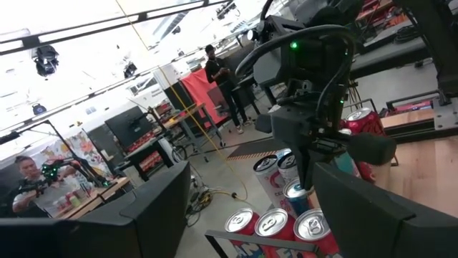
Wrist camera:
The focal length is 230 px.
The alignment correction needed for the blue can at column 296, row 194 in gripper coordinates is 8.9 cm right and 15.5 cm down.
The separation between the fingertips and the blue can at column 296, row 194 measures 27.0 cm.
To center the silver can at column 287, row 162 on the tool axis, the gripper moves 9.0 cm right and 13.9 cm down.
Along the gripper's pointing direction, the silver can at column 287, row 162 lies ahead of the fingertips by 27.5 cm.
